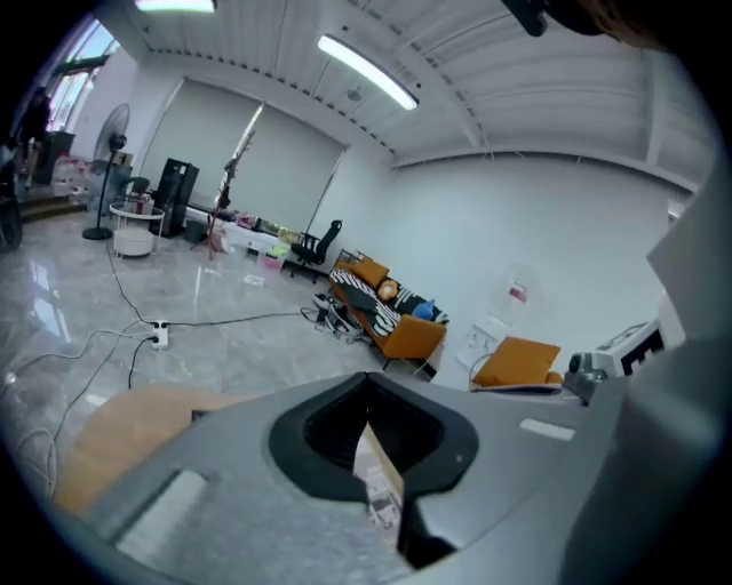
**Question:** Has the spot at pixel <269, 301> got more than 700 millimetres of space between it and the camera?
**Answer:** yes

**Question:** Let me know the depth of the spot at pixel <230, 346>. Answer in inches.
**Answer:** 35.7 inches

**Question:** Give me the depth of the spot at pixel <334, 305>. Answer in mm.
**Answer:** 1930 millimetres

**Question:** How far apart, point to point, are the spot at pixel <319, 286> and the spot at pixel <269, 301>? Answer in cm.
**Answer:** 122.0 centimetres

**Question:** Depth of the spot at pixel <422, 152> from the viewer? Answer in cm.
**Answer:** 249.7 centimetres

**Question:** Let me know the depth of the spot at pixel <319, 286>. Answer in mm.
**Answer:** 2815 millimetres

